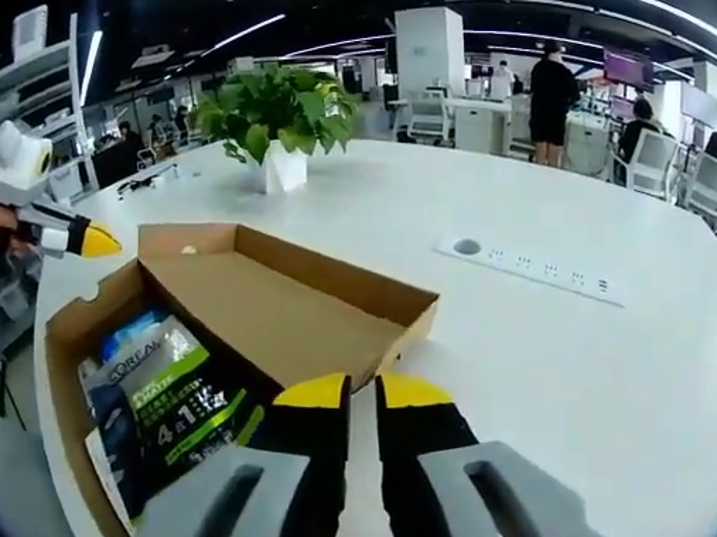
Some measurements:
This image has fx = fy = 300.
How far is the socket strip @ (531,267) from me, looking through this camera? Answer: 35.5cm
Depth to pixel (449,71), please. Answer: 413.0cm
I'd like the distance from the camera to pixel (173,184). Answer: 86.3cm
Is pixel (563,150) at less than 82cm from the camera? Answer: nope
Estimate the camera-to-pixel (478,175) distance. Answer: 66.6cm
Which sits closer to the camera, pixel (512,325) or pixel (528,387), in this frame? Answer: pixel (528,387)
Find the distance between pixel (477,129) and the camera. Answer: 253.1cm
